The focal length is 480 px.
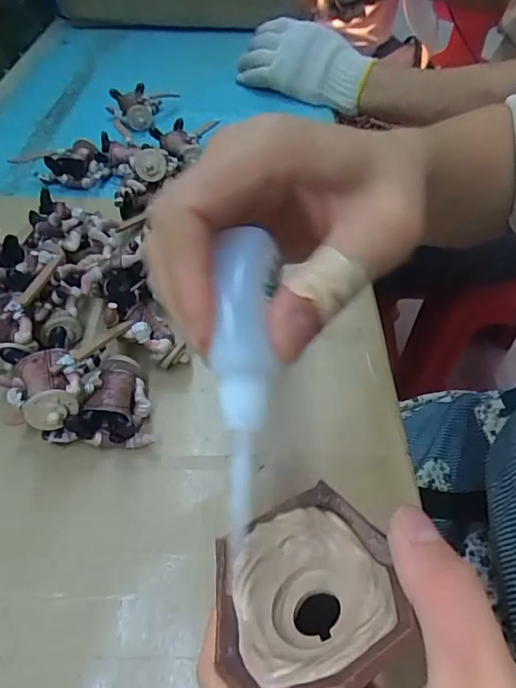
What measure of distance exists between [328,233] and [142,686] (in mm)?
210

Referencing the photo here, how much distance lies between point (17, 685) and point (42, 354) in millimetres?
160

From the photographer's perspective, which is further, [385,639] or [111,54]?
[111,54]

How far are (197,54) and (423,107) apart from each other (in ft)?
1.389

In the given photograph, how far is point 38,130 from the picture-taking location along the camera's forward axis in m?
0.543

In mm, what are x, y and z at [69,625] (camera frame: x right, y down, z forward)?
(-89, 133, 226)

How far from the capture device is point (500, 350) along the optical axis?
1.337 meters

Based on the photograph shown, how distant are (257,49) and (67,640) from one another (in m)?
0.651

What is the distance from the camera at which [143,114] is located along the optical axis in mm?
533

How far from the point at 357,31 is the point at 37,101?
907 millimetres

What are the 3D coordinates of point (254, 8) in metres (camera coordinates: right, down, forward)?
(-0.006, -0.518, 0.737)

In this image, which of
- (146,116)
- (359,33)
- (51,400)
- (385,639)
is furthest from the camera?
(359,33)

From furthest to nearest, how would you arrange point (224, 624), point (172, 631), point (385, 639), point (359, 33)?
point (359, 33) → point (172, 631) → point (224, 624) → point (385, 639)

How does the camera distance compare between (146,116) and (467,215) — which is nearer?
(467,215)

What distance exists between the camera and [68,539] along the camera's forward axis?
9.87 inches

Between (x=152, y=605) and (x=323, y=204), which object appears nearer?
(x=323, y=204)

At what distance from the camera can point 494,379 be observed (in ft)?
4.450

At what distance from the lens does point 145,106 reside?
1.765 ft

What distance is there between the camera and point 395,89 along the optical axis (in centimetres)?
55.0

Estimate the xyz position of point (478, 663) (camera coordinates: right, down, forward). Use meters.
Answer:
(0.057, 0.083, 0.123)

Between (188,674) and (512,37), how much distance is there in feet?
2.366

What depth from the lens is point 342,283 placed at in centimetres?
15.3

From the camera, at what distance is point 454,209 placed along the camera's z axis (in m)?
0.323
